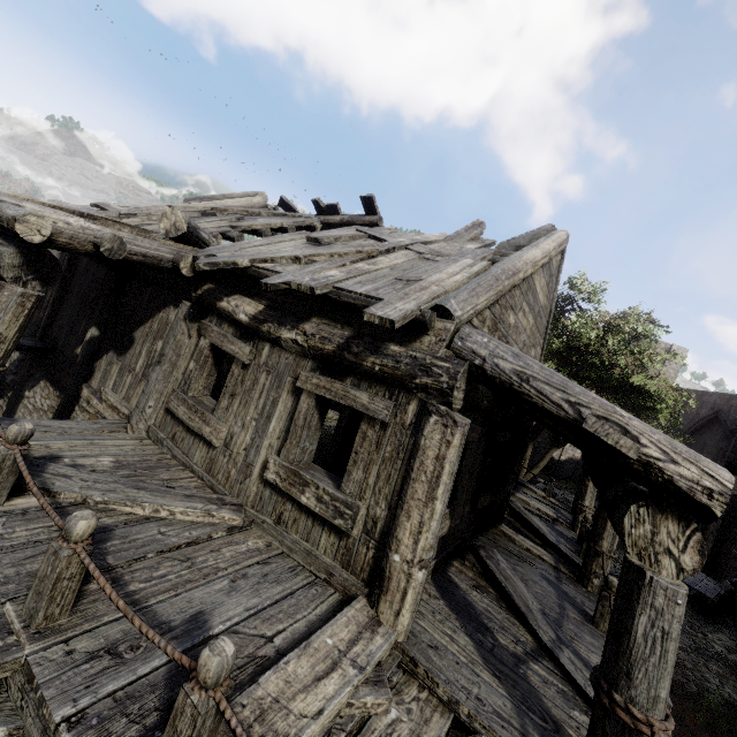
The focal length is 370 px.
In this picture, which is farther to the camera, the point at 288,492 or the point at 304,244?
the point at 304,244

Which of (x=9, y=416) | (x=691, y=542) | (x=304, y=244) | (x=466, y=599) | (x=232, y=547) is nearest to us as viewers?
(x=691, y=542)

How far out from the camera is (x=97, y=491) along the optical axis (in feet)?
13.0

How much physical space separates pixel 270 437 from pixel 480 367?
2777 mm

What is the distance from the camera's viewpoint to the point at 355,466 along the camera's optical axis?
4027 millimetres

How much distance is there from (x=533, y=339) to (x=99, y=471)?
8288 millimetres

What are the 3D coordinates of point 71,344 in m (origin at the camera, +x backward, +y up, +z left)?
(-7.70, 0.49, 6.20)

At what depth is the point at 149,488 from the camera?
4.30 meters

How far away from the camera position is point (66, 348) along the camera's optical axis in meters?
7.80

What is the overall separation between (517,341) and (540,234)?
2276mm

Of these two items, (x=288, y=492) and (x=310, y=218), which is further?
(x=310, y=218)

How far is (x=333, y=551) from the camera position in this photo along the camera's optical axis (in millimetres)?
4070

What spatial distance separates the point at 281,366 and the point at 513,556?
17.8 ft

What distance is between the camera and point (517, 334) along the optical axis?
7055 mm

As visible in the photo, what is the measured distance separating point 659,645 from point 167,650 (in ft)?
11.0

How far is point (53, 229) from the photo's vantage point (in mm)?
4398

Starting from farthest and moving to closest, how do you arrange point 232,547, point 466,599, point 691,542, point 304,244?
1. point 304,244
2. point 466,599
3. point 232,547
4. point 691,542

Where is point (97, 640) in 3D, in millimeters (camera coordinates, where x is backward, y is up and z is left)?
(-2566, -1897, 1889)

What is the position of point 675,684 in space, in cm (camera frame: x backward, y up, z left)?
(-796, -683, -663)

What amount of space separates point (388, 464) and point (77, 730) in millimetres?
2792

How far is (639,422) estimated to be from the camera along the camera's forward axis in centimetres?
309

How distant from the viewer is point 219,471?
5055 millimetres

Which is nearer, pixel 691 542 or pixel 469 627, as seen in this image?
pixel 691 542
